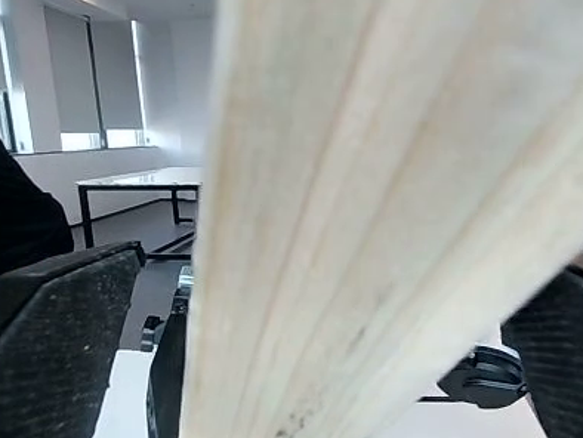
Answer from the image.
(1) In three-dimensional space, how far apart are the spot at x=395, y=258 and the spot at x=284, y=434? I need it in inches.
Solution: about 2.1 in
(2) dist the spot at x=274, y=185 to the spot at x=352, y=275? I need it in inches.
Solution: about 0.7 in
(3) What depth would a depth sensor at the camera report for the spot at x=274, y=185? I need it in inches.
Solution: about 2.3 in
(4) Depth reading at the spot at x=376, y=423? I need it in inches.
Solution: about 3.6 in
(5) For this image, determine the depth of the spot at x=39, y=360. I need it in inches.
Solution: about 2.6 in
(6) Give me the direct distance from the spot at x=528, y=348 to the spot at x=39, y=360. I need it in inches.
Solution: about 3.2 in
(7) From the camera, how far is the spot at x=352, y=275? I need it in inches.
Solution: about 2.6 in
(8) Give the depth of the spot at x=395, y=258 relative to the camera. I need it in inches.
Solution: about 2.4 in
